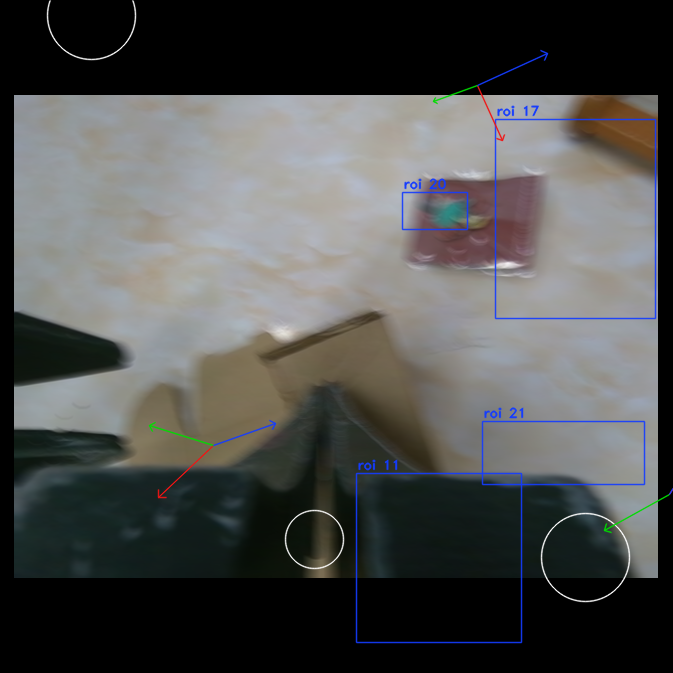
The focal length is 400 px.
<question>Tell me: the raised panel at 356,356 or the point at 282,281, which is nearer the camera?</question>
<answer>raised panel at 356,356</answer>
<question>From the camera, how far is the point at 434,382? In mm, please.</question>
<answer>227</answer>
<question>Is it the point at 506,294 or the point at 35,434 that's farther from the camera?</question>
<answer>point at 506,294</answer>
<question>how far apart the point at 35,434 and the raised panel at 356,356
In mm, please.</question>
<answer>115</answer>
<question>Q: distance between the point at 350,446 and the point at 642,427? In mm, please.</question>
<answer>187</answer>
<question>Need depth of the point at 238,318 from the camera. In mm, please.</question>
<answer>268</answer>
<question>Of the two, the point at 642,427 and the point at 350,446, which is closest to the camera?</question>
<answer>point at 350,446</answer>
